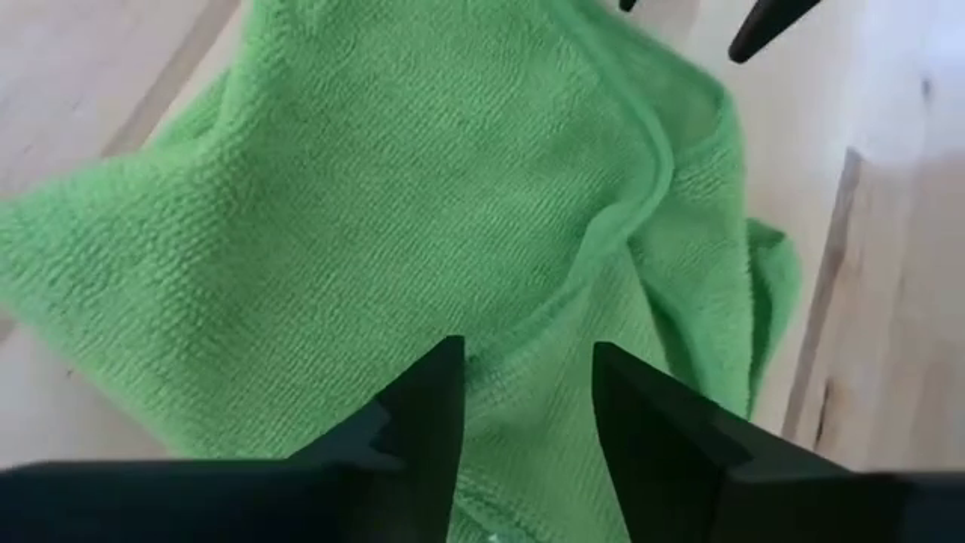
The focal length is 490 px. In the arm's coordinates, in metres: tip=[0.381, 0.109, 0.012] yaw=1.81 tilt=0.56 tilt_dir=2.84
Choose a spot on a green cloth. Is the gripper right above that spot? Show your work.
Green cloth: at (407, 227)
Spot straight below the gripper: (515, 354)
Error right in the image ≈ -0.024 m
Error up in the image ≈ 0.033 m
Image right, in the arm's axes = (cos(yaw), sin(yaw)) = (cos(1.81), sin(1.81)) = (-0.237, 0.972)
Image up, in the arm's axes = (-sin(yaw), cos(yaw)) = (-0.972, -0.237)
Move = error right × image right + error up × image up = -0.024 × (-0.237, 0.972) + 0.033 × (-0.972, -0.237) = (-0.026, -0.031) m
Target = tip + move = (0.381, 0.109) + (-0.026, -0.031) = (0.355, 0.078) m
Length of the move = √((-0.026)² + (-0.031)²) = 0.040 m
Lined up (within 0.02 m)? 0.040 ≥ 0.02, so no
